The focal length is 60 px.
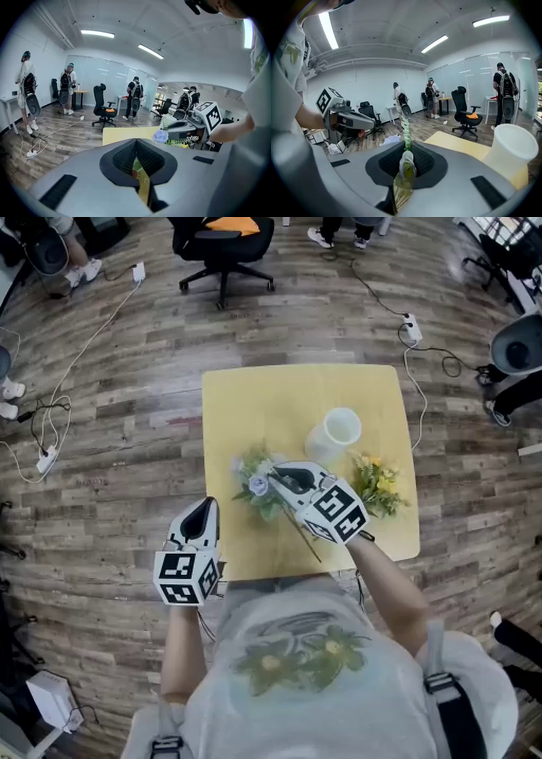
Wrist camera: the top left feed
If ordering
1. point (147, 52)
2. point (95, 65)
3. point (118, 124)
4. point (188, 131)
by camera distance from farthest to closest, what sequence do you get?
1. point (147, 52)
2. point (95, 65)
3. point (118, 124)
4. point (188, 131)

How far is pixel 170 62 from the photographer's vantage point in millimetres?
3493

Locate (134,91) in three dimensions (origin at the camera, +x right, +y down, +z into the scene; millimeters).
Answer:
(-45, -562, 2221)

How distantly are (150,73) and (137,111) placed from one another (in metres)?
2.80

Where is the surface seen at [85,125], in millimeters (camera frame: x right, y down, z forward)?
(-1432, 514, 1511)

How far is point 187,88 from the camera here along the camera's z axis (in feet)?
10.24

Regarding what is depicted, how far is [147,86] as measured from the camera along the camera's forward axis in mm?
4246

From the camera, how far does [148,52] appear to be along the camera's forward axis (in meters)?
3.18

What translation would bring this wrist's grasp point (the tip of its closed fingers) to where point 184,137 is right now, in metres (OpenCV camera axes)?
(0.122, 0.027, 0.026)

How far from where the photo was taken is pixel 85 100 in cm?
286.2

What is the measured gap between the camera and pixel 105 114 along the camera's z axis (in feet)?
4.81

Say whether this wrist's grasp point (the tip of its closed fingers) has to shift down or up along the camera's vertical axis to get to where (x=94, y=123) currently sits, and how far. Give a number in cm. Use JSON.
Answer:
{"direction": "down", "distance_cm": 39.7}

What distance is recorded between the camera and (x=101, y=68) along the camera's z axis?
2.78 m

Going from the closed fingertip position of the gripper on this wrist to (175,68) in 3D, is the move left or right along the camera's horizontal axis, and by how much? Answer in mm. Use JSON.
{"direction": "right", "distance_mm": 2439}

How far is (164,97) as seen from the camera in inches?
183.32

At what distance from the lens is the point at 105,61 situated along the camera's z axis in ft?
9.02

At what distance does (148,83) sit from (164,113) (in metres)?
2.27

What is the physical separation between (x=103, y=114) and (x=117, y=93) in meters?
2.29

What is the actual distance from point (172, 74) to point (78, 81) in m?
5.30

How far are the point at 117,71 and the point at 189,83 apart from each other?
3919 mm

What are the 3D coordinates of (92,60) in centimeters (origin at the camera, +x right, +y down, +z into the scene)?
(-218.4, -237.3, 244.3)

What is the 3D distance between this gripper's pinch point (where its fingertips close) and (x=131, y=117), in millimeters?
2784

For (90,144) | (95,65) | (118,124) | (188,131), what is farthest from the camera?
(95,65)

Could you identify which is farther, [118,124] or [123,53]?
[123,53]

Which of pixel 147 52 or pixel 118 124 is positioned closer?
pixel 118 124

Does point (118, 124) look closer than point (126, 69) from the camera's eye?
Yes

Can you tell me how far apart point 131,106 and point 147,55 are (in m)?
3.56
